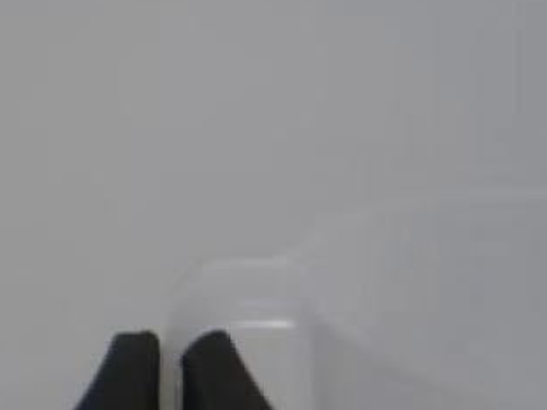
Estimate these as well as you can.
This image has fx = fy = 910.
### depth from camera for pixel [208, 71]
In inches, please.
Maybe 13 inches.

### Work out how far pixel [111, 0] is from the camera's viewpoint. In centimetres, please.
It's 34 centimetres away.

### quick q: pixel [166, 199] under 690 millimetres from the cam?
yes

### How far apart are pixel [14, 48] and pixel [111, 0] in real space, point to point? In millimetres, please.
About 41 millimetres, straight-line.

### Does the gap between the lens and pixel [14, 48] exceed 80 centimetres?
no

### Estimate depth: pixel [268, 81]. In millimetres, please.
Roughly 342 millimetres from the viewpoint.

